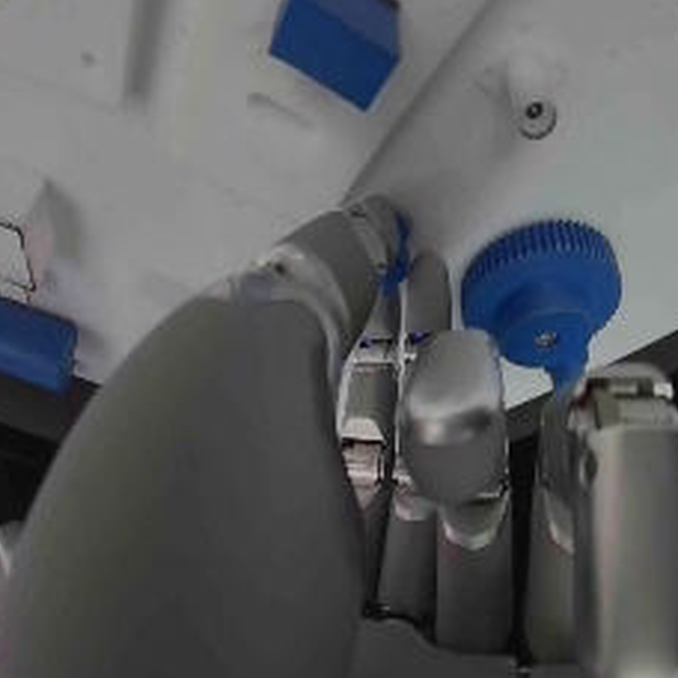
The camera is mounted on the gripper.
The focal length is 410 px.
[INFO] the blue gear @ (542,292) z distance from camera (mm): 123
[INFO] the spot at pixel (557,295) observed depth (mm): 122
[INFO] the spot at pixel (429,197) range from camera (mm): 121
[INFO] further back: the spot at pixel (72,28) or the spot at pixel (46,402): spot at pixel (46,402)
